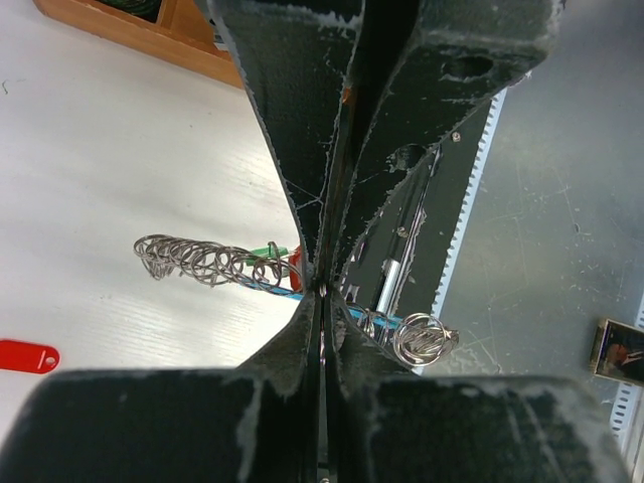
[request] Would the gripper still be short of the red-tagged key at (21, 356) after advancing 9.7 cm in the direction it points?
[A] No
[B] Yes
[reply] [A]
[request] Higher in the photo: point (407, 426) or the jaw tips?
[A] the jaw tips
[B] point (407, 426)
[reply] [A]
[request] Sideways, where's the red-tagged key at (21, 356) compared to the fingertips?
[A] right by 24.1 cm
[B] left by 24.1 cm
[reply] [B]
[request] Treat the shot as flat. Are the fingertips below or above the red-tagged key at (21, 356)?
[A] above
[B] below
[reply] [A]
